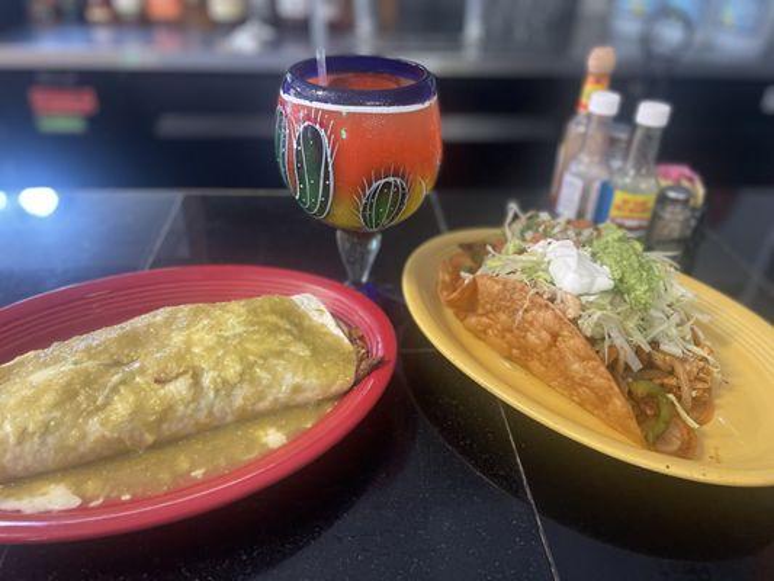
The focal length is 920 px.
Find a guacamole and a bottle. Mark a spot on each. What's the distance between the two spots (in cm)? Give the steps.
Guacamole: at (628, 266), depth ≈ 65.1 cm
Bottle: at (581, 112), depth ≈ 83.5 cm
Gap in the image plane ≈ 14.5 cm
Depth gap = 83.5 - 65.1 = 18.4 cm
Distance = sqrt(gap in the image plane^2 + depth gap^2) = sqrt(14.5^2 + 18.4^2) = 23.4 cm
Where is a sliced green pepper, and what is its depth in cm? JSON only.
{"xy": [662, 408], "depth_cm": 58.1}
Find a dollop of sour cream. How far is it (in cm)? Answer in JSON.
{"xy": [574, 267], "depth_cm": 64.5}
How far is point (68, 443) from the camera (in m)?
0.520
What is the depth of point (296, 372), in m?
0.567
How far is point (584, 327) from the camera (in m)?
0.624
